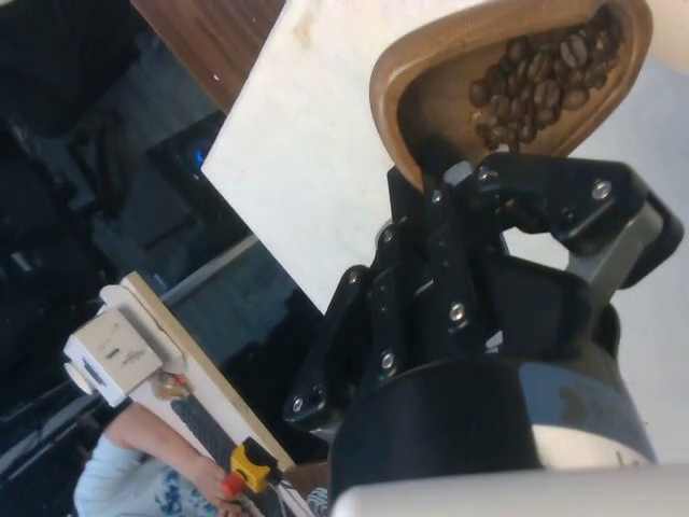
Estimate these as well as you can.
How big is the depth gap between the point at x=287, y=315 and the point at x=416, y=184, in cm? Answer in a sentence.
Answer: Behind the point at x=416, y=184, at a greater camera distance, sits the point at x=287, y=315, by 211 centimeters.
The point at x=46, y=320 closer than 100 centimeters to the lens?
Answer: no
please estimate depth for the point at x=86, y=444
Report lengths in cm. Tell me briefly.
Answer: The point at x=86, y=444 sits 403 centimeters from the camera.
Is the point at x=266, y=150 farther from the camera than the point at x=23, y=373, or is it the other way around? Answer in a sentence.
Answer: As for the point at x=266, y=150 and the point at x=23, y=373, the farther away is the point at x=23, y=373.
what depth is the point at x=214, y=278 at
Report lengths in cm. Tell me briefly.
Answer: The scene depth at the point at x=214, y=278 is 167 centimeters.
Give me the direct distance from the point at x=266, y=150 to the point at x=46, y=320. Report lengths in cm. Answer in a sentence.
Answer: The point at x=266, y=150 and the point at x=46, y=320 sit about 201 centimeters from each other.
